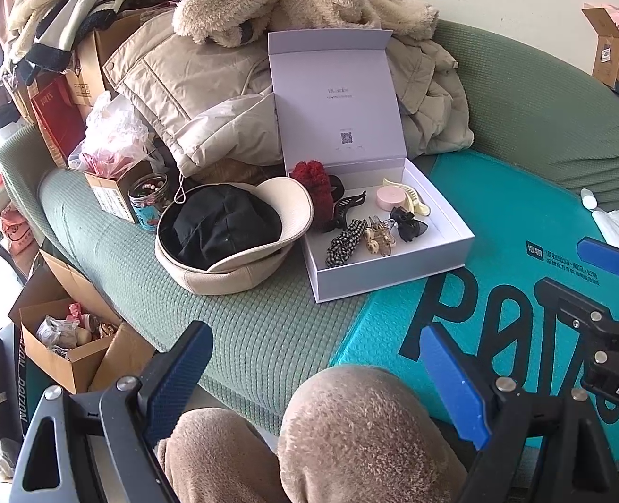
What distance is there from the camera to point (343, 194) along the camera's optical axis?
0.594 m

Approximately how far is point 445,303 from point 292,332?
0.236 metres

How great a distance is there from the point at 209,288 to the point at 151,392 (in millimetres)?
356

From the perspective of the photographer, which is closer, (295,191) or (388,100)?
(295,191)

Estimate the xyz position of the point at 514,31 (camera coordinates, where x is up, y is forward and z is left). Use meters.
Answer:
(0.677, 0.529, -0.636)

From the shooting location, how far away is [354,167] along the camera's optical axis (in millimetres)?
573

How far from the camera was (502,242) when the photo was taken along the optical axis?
1.600 feet

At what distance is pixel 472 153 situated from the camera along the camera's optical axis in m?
0.720

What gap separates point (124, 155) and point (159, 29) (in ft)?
0.957

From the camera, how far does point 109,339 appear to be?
0.653 metres

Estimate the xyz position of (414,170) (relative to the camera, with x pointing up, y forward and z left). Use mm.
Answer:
(165, 553, -216)

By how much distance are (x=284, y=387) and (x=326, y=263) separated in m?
0.202

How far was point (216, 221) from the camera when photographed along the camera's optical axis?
44.9cm

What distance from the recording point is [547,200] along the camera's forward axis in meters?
0.574

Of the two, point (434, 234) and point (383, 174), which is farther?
point (383, 174)

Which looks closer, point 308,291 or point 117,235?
point 308,291

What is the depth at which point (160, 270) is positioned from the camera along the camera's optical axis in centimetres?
47.9

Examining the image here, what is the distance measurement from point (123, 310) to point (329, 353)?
479 millimetres

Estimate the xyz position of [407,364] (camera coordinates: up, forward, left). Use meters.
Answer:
(-0.152, 0.350, -0.129)

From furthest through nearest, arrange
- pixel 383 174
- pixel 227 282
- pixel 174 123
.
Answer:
pixel 383 174, pixel 174 123, pixel 227 282

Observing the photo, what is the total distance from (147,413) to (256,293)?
37.3 centimetres

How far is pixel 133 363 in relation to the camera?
0.662 m

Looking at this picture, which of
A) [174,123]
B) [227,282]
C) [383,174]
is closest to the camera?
[227,282]
